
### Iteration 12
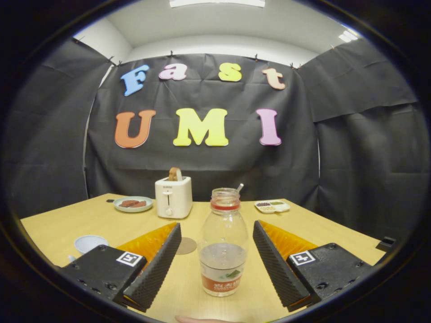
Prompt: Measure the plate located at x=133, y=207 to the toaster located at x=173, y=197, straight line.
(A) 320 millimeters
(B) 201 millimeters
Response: B

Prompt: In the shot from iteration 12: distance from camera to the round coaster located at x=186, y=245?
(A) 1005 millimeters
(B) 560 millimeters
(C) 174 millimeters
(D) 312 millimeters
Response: D


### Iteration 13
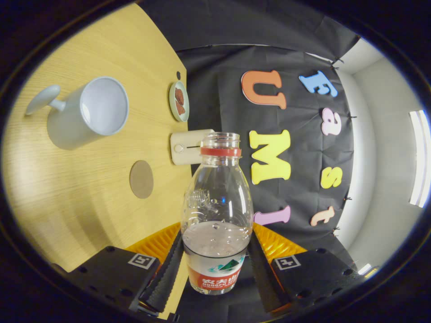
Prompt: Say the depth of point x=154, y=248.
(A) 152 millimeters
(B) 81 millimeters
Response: B

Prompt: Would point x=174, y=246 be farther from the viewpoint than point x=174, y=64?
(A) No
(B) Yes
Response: A

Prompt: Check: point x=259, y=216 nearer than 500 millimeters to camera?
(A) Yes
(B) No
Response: B

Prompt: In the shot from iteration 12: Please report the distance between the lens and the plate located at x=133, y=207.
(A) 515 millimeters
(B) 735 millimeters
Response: A

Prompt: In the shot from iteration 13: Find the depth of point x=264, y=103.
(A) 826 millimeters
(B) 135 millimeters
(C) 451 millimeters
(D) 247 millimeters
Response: A


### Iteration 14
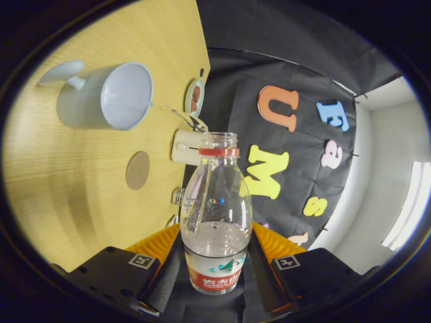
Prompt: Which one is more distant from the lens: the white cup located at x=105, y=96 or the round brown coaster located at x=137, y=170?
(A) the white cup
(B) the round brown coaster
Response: B

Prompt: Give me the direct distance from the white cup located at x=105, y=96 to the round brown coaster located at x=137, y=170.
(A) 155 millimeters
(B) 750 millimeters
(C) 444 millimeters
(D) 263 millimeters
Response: D

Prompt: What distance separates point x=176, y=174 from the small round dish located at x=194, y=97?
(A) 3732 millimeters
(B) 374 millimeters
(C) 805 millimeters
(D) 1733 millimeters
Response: B

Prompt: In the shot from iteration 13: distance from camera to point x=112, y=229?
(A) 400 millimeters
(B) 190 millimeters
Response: B

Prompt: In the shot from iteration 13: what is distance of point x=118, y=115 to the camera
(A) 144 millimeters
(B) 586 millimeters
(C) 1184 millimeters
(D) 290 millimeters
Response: A

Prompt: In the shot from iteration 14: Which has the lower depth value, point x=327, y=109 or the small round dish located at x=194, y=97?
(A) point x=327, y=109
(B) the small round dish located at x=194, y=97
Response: B

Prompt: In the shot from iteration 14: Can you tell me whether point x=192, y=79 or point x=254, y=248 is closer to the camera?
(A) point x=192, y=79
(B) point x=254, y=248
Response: B

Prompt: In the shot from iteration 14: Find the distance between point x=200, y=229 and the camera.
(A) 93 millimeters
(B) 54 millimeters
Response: A

